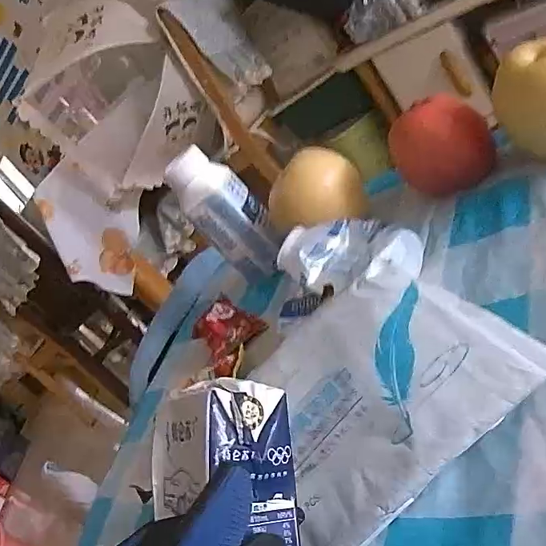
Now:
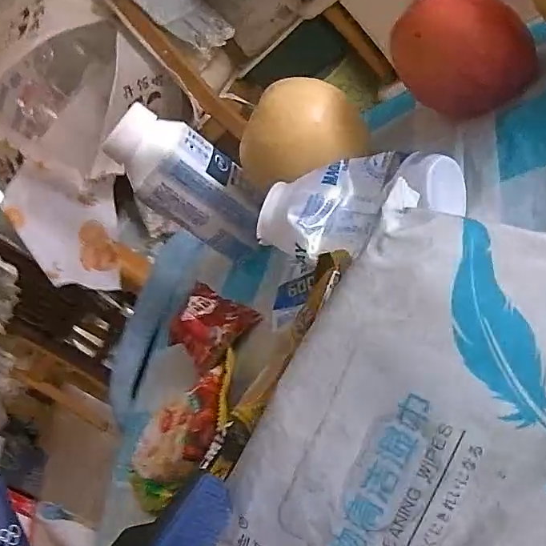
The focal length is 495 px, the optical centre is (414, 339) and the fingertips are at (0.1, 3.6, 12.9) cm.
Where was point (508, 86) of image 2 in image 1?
[470, 178]
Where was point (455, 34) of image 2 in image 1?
[433, 138]
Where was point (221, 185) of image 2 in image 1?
[251, 222]
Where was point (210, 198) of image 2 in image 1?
[240, 230]
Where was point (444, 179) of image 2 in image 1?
[407, 247]
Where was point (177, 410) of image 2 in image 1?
[197, 377]
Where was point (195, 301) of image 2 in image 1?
[218, 307]
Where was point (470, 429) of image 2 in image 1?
[365, 397]
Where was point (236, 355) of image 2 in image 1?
[246, 349]
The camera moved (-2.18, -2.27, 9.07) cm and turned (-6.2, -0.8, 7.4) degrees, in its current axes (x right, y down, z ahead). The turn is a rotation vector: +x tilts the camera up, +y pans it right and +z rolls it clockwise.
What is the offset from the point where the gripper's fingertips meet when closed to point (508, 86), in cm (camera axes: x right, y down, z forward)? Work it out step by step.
In image 1: (470, 178)
Lens distortion: too large to triangulate
Estimated depth ≈ 22.2 cm
Right of the camera ≈ 4.7 cm
Down from the camera ≈ -12.7 cm
From the fingertips = (right, down, depth) − fingertips = (4.7, -12.7, 22.2) − (0.1, 3.6, 12.9) = (4.6, -16.3, 9.3) cm
Between the fingers? no
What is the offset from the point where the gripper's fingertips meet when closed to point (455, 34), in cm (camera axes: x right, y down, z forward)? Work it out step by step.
In image 1: (433, 138)
Lens distortion: too large to triangulate
Estimated depth ≈ 20.2 cm
Right of the camera ≈ 1.9 cm
Down from the camera ≈ -14.5 cm
From the fingertips = (right, down, depth) − fingertips = (1.9, -14.5, 20.2) − (0.1, 3.6, 12.9) = (1.8, -18.1, 7.3) cm
Between the fingers? no
